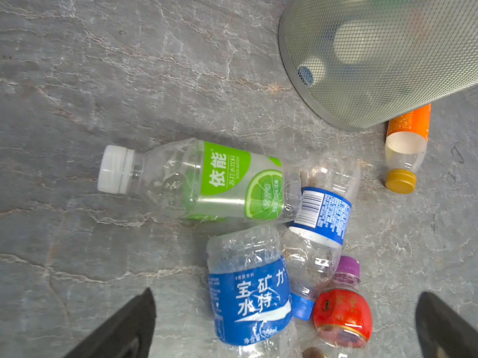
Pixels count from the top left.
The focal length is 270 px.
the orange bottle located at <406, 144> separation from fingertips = 36.7cm
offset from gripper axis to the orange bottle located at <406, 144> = right by 19.5cm, down by 7.2cm
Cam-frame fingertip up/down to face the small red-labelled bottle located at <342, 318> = down
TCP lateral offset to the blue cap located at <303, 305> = right by 2.6cm
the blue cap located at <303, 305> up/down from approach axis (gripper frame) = down by 13.9cm
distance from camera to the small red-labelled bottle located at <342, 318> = 25.3cm
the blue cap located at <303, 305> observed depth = 25.0cm
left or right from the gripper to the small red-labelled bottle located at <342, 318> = right
